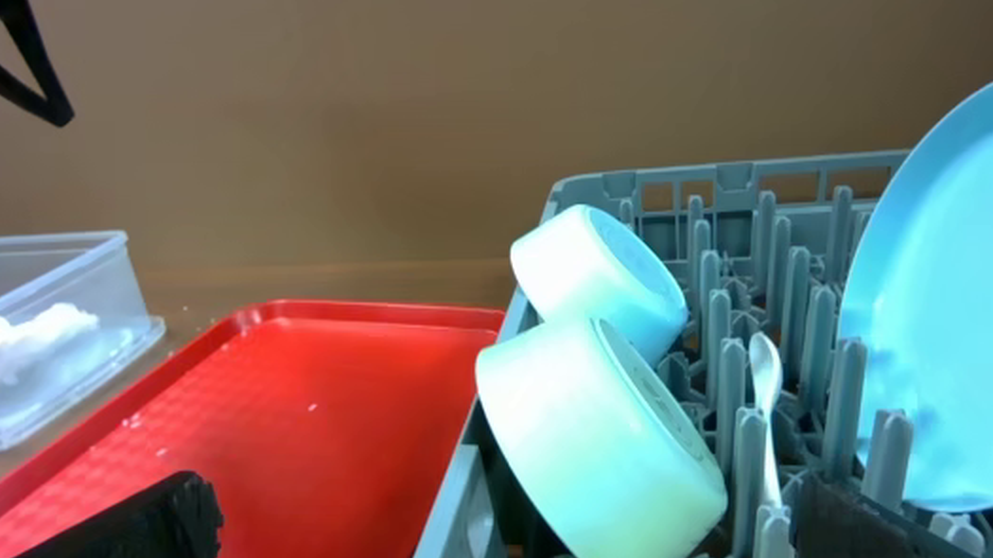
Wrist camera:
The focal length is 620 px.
In the pointing direction, the distance still to close between the jaws and the pale green bowl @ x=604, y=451 is 79 millimetres.
The white spoon lies roughly 278 millimetres from the fingertips.
The approach depth from the fingertips to the pale blue plate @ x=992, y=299 is about 179 millimetres.
In the photo, the pale green bowl is found to the right of the gripper.
I need to move sideways to line up with the pale blue plate, and the move is 223 millimetres right.
